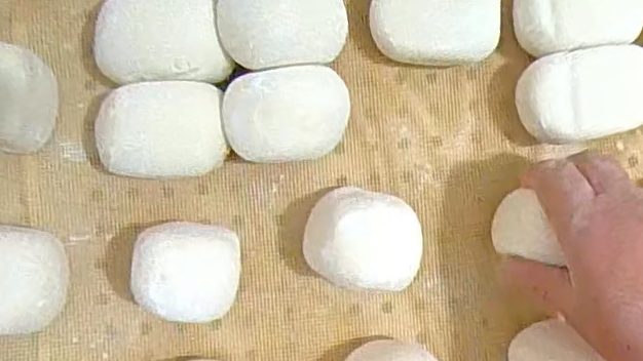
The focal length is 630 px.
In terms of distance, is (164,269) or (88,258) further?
(88,258)

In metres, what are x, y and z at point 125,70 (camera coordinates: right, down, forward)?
(-0.104, -0.059, 0.337)

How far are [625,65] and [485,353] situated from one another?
187mm

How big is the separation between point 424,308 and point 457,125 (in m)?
0.114

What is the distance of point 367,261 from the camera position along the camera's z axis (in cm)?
32.5

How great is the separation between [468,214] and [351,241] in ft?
0.317

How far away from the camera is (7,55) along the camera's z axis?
316 mm

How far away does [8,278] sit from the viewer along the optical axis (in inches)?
12.39

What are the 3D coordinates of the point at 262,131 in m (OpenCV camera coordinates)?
(-0.031, -0.025, 0.328)

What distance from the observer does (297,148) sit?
334 millimetres

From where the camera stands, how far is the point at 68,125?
367 mm

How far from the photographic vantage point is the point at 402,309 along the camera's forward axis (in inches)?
15.10

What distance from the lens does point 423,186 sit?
38.4 cm

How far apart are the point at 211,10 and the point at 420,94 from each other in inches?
5.27

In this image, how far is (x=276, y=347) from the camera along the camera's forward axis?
374mm

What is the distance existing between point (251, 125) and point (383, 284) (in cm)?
10.8

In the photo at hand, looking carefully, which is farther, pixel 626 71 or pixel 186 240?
pixel 626 71

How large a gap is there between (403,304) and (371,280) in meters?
0.066

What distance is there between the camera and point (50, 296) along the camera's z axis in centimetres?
32.8

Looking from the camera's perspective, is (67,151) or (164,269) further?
(67,151)

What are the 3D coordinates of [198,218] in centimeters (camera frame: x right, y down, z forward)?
(-7.3, 2.3, 37.5)
